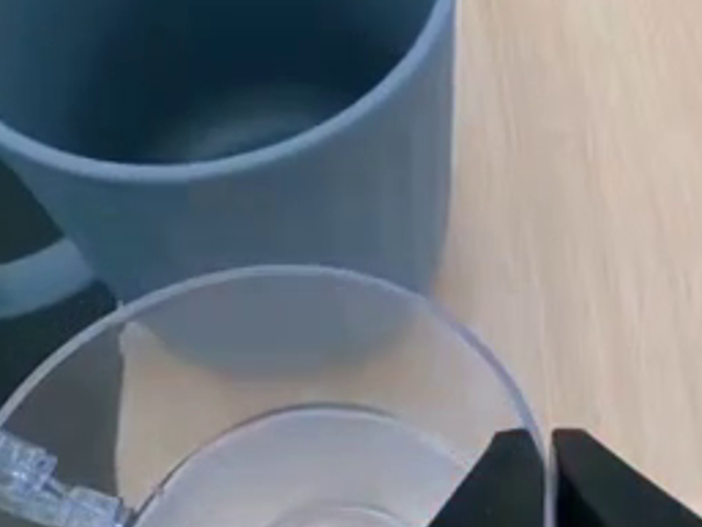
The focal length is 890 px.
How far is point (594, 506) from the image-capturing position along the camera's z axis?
77 mm

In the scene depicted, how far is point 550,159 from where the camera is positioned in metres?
0.24

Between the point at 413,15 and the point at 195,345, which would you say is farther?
the point at 413,15

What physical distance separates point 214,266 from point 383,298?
36 mm

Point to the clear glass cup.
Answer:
[233,501]

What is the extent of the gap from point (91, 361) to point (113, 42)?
0.08 m

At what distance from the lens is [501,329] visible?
214 mm

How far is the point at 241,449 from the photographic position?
0.15m

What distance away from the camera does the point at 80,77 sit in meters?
0.19

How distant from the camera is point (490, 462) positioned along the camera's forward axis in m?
0.09

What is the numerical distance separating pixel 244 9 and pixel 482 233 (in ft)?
0.26

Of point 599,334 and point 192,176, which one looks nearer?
point 192,176

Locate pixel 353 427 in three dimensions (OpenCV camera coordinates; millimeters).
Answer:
(1, 27, 148)

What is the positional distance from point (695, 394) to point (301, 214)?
0.11 m

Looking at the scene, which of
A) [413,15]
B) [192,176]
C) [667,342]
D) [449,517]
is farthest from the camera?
[667,342]

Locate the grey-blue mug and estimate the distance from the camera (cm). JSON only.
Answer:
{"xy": [192, 42], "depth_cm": 20.7}

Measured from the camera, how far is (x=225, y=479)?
14.9 cm

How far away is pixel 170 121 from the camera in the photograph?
0.22 meters

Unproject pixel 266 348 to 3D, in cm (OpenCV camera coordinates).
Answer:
(-1.3, 1.4, 14.3)
